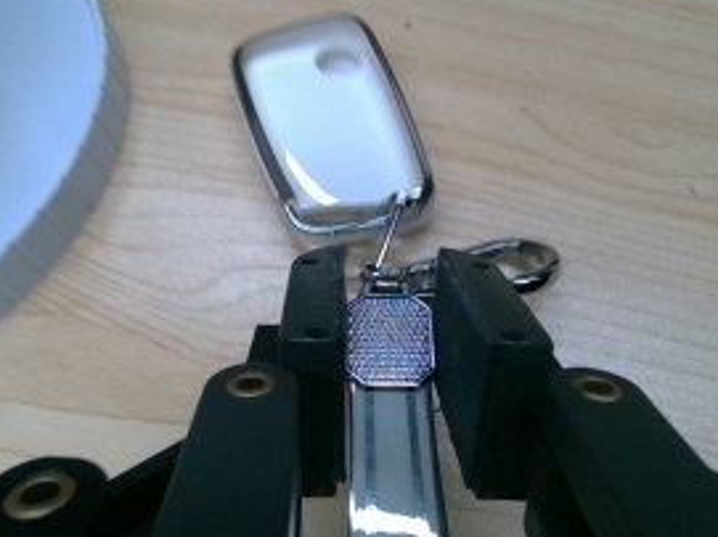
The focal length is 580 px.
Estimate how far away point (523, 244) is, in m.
0.14
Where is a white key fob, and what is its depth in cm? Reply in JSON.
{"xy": [332, 120], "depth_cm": 14.7}
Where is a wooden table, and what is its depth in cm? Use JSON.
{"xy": [711, 120], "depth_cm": 15.6}
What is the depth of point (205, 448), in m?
0.06
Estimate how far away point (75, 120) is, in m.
0.15
